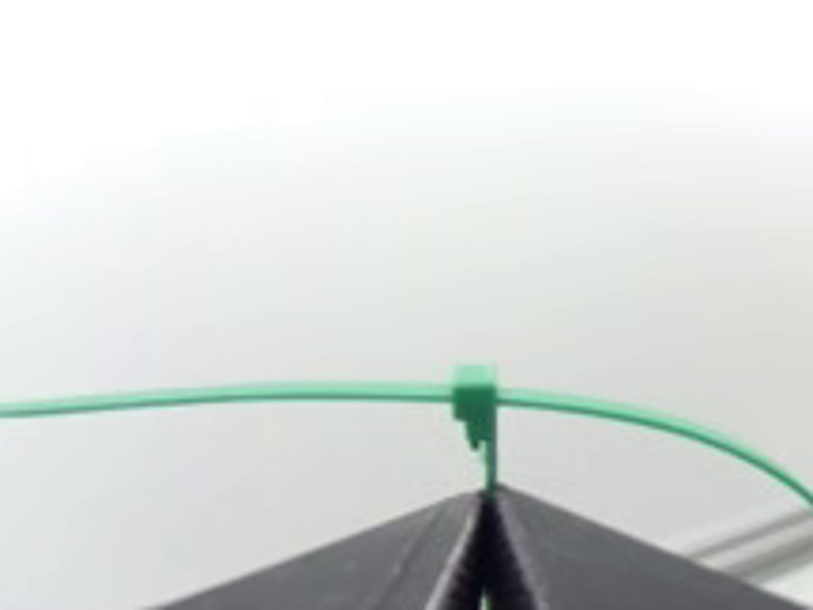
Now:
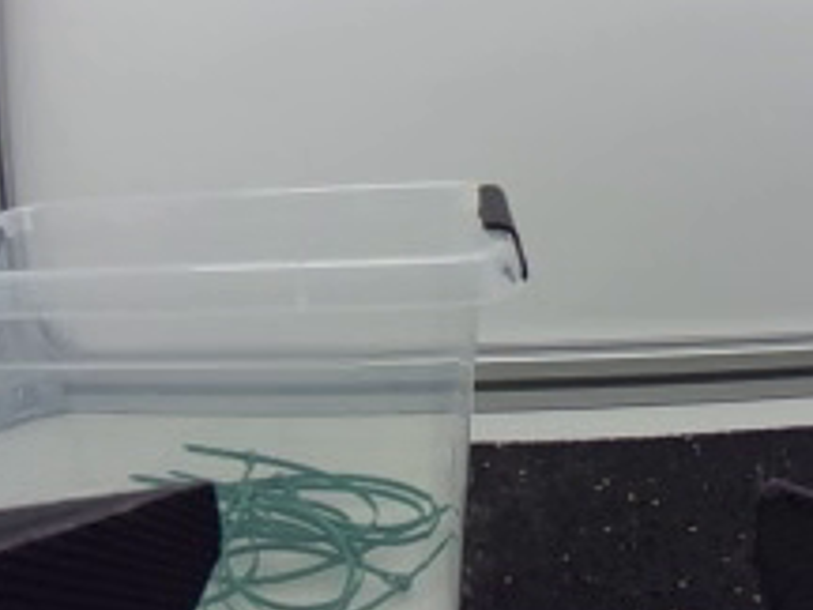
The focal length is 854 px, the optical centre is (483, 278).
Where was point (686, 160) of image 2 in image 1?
[371, 465]
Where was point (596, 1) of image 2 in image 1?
[249, 308]
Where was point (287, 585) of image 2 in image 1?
out of view
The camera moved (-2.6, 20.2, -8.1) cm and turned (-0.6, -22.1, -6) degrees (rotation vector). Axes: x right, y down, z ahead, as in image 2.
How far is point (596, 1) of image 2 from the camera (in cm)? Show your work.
Same point in image 1: (249, 308)
Lens distortion: too large to triangulate
Estimated depth: about 57.5 cm
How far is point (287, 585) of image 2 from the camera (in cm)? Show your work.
Same point in image 1: out of view, so can't triangulate
Estimated depth: about 35.5 cm
